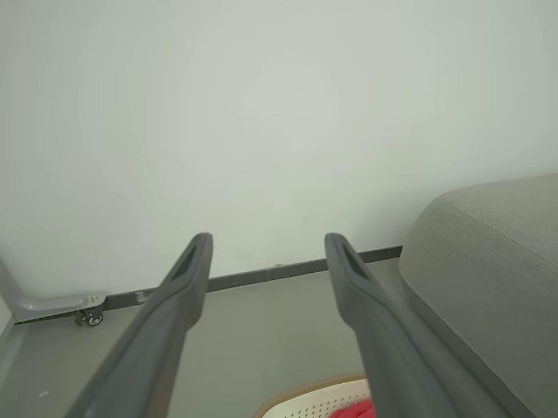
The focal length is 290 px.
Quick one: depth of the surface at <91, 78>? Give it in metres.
0.549 m
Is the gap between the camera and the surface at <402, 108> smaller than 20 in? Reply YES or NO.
NO
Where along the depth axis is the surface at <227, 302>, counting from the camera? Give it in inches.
31.3 in
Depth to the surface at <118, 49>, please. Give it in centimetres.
54.1 cm
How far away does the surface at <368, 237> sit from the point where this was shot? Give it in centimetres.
90.8 cm
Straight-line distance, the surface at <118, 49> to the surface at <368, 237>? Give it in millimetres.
810 mm
